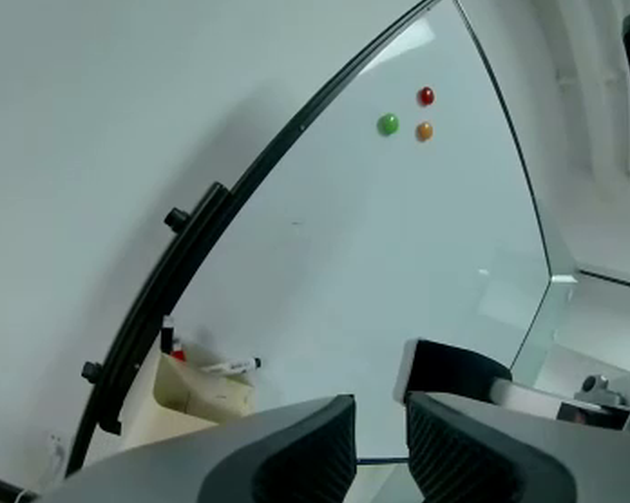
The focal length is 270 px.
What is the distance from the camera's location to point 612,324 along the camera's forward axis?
123.1cm

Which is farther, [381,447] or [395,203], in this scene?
[381,447]

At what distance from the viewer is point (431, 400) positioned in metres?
0.084

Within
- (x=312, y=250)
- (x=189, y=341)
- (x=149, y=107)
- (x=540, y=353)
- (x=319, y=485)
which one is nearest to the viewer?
(x=319, y=485)

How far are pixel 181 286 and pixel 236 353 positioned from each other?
0.111 m

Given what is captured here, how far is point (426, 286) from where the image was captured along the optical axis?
48.7 cm

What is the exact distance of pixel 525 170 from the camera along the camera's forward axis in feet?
2.012

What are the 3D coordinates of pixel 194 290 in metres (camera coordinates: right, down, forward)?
(-0.136, 0.042, 0.303)

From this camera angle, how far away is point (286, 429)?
0.074 meters

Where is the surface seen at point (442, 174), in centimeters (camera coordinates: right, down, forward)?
(22.7, -14.4, 45.3)

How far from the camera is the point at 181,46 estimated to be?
25.5 cm

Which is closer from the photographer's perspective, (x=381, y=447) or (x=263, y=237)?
(x=263, y=237)

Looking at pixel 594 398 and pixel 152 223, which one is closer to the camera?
pixel 594 398

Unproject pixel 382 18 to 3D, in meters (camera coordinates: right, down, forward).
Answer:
(0.087, -0.358, 0.340)

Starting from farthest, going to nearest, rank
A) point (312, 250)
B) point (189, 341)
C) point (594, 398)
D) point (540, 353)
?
point (540, 353) > point (312, 250) > point (189, 341) > point (594, 398)

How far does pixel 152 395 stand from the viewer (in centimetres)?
20.9

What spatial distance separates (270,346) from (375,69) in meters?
0.416

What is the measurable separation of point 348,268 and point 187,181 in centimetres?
23.6

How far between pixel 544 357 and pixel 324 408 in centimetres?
192.6

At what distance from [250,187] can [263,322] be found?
6.58 inches

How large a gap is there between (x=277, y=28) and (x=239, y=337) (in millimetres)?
383

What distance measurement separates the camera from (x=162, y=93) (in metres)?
0.259

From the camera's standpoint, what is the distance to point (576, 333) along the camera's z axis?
1.380 m
